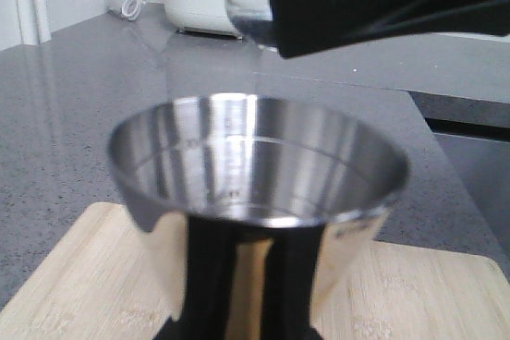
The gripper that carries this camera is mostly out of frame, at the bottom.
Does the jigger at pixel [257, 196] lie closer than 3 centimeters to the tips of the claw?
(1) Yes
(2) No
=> (2) No
